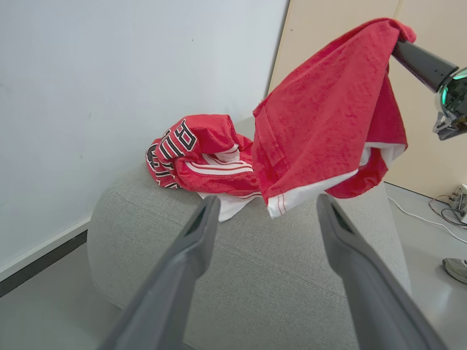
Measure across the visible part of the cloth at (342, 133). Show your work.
Actual size ≈ 16.9 cm
Edge pixels: (321, 50), (358, 195)
Size in pixels = √((358 − 321)² + (195 − 50)²) = 150 px
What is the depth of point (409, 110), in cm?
145.7
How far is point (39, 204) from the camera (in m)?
0.505
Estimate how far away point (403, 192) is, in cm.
163.4
